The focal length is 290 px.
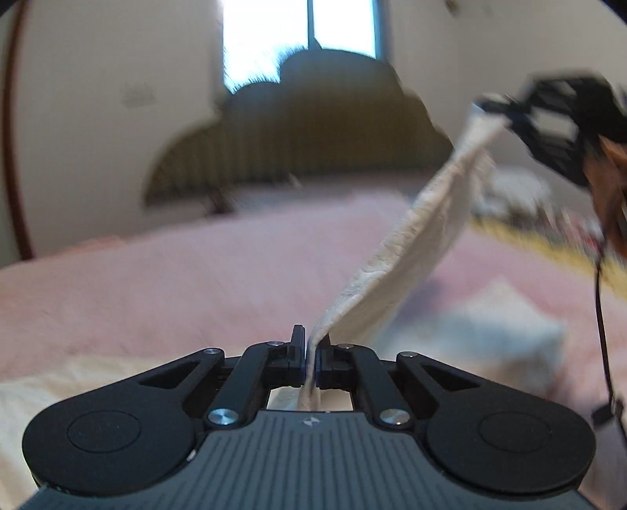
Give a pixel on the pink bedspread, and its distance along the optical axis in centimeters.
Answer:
(164, 283), 42.0 centimeters

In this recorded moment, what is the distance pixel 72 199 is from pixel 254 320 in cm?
140.5

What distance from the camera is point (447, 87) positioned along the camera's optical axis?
163.1 centimetres

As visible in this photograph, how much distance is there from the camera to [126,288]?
1.316 ft

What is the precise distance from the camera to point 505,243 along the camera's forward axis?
542 millimetres

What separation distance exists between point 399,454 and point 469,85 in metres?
2.331

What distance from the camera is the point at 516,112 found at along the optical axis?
0.739 feet

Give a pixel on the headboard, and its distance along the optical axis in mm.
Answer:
[298, 130], 1423 mm

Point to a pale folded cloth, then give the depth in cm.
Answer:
(505, 330), 28.9 cm

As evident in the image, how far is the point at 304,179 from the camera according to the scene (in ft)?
5.041

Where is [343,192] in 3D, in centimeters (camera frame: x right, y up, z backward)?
(14.2, 31.1, -126.7)

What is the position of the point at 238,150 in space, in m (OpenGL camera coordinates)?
(-0.362, 0.557, -1.348)

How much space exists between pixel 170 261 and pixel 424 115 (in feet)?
5.967

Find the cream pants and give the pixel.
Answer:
(411, 243)

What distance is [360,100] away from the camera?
4.837 feet

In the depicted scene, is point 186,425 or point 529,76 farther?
point 529,76

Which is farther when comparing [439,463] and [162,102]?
[162,102]

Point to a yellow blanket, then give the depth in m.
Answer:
(521, 235), 0.615 m

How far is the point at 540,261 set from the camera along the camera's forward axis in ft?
1.491

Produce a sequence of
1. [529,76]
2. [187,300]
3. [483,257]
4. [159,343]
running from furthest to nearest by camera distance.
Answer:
[529,76]
[483,257]
[187,300]
[159,343]

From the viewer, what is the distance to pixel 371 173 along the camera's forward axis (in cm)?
167.4

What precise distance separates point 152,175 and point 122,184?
6.57 inches
